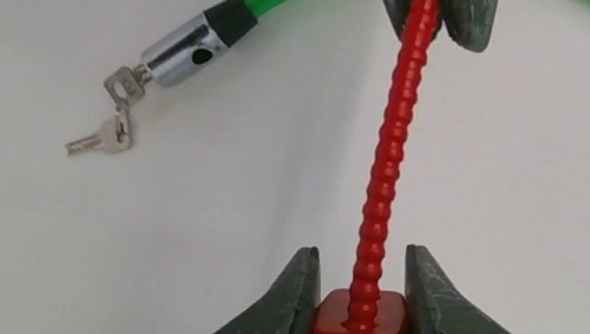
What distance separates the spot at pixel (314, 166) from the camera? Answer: Approx. 277 millimeters
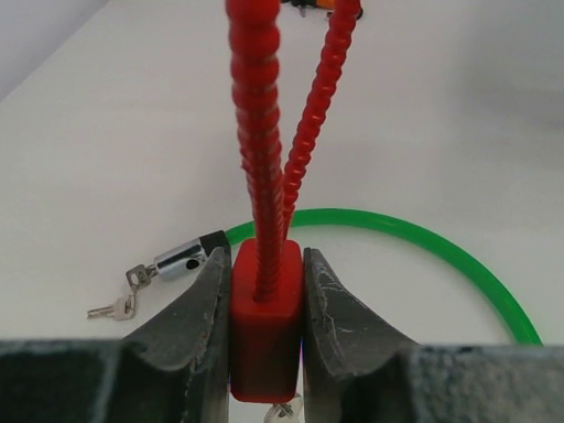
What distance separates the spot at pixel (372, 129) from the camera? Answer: Approx. 440 millimeters
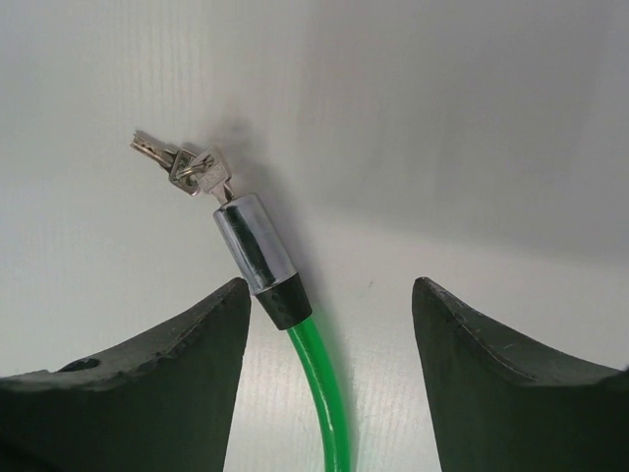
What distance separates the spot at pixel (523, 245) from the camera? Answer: Approx. 169 millimeters
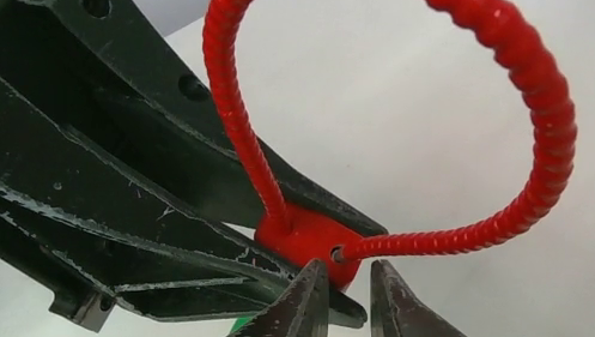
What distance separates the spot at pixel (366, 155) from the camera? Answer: Approx. 436 millimeters
